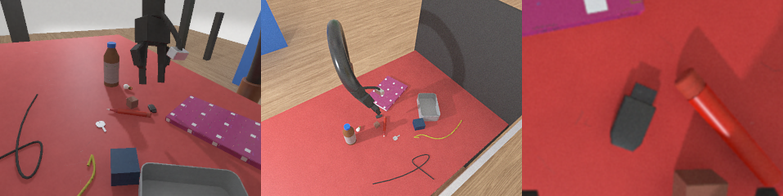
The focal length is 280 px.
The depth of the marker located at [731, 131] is 17.1 cm.
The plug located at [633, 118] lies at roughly 16.3 cm from the camera.
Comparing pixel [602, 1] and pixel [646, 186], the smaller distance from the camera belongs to pixel [602, 1].
